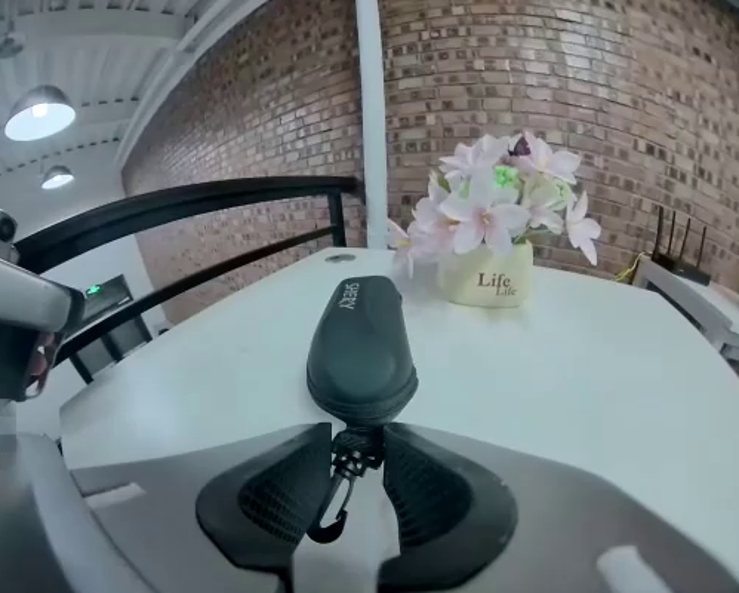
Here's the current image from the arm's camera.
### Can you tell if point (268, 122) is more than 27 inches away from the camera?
yes

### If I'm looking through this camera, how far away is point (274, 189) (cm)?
66.3 centimeters

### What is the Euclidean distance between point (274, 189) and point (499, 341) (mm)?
751 millimeters

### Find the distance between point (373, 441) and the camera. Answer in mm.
103 millimeters

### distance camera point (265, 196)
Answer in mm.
641 millimeters

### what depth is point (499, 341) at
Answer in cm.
19.6 centimeters

